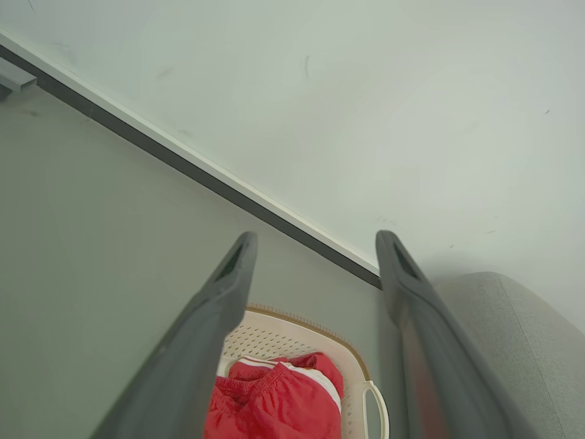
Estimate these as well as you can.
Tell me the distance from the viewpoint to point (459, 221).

Around 70.1 centimetres

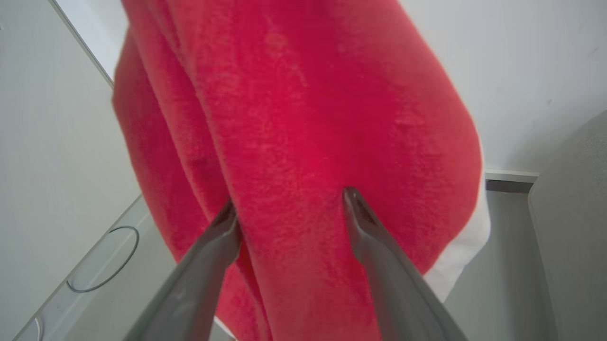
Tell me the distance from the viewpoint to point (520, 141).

Around 49.7 centimetres

